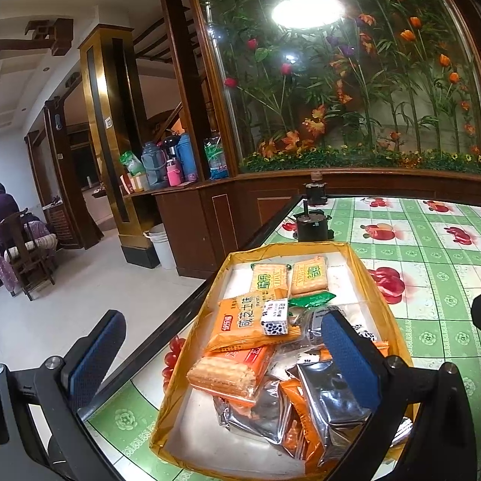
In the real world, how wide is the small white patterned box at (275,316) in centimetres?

roughly 2.1 cm

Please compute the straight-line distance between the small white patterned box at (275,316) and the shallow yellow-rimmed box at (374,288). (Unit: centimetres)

roughly 13.2 cm

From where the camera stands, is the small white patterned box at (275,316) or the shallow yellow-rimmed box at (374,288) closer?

the small white patterned box

